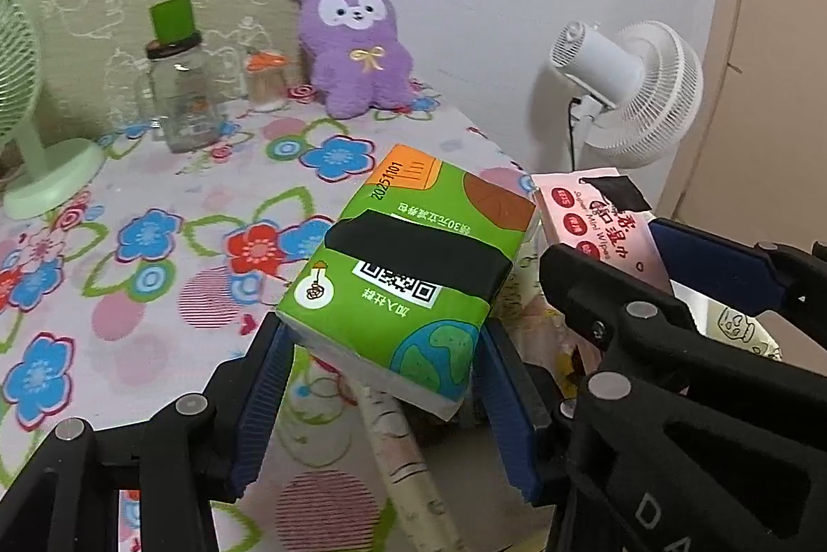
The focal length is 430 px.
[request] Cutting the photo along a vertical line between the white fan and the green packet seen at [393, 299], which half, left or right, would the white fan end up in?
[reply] Right
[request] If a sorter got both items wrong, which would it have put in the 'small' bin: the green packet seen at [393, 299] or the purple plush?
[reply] The purple plush
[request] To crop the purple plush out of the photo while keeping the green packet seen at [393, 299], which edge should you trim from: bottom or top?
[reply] Top
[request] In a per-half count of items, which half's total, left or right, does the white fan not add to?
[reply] Left
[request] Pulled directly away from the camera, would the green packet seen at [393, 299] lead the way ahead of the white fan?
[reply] No
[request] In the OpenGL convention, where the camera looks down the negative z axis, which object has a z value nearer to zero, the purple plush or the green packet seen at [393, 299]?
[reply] The green packet
